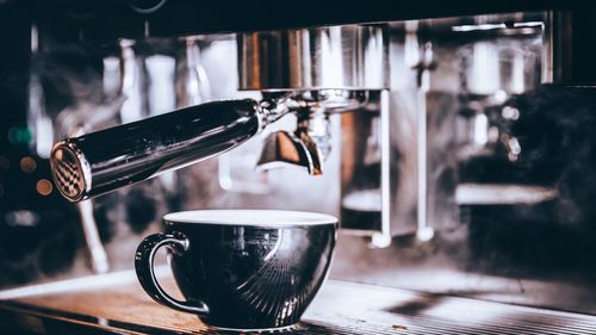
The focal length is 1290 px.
Q1. Could you estimate how far the dark ceramic cup at <242, 265> is from the camera?
A1. 68.3 centimeters.

Q2. Need depth of the metal spout from the camera.
A2. 73.6 centimeters.

Q3. What distance is the cup handle at <149, 271> from the camera at?
A3. 67.8 centimeters.

Q4. Please tell me the depth of the cup rim as seen from the camera.
A4. 76.3 centimeters.

Q5. Estimate the distance from the camera to the spot at pixel <533, 45>.
A5. 76.7 centimeters.

Q6. Is the spot at pixel <341, 55> in front of the spot at pixel <13, 249>, as seen from the camera?
A6. Yes.

Q7. Say how far the dark ceramic cup at <242, 265> is from the cup handle at <149, 271>.
A7. 4.9 centimeters.

Q8. Depth estimate for the spot at pixel <594, 109>, please.
A8. 74.8 centimeters.

